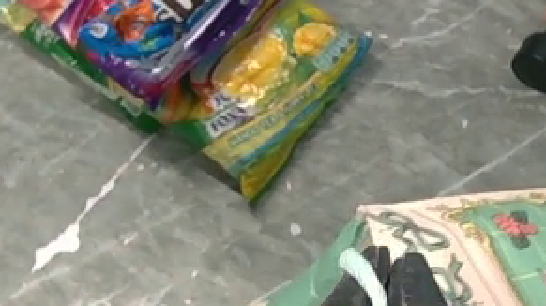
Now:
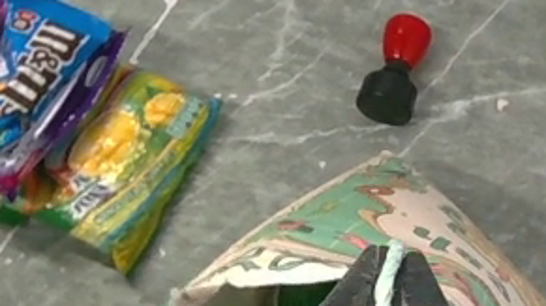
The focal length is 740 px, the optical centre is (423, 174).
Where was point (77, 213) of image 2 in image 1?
[213, 131]
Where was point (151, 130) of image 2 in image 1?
[297, 59]
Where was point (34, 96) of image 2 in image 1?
[190, 6]
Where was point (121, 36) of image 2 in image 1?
out of view
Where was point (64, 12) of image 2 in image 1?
out of view
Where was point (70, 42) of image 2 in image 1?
out of view
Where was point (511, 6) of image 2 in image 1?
out of view
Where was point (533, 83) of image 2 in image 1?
out of view
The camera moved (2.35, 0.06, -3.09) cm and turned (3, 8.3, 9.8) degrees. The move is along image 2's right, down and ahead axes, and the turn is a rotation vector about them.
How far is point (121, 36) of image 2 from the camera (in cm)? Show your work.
Match in image 1: out of view, so can't triangulate
Depth ≈ 49.1 cm
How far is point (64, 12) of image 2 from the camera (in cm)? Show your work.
Match in image 1: out of view, so can't triangulate
Depth ≈ 47.7 cm
